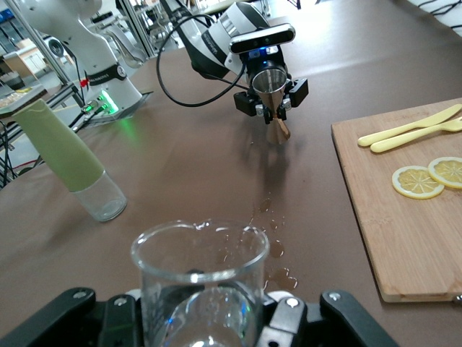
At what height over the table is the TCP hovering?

6.9 inches

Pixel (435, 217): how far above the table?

0.7 inches

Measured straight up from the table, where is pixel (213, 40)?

7.8 inches

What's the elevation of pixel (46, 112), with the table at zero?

8.5 inches

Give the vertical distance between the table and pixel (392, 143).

1.0 inches

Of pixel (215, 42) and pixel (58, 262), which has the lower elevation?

Pixel (58, 262)

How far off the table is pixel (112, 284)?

0.0 inches

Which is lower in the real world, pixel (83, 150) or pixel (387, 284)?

Pixel (387, 284)

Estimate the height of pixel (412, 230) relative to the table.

0.7 inches

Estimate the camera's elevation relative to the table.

12.4 inches

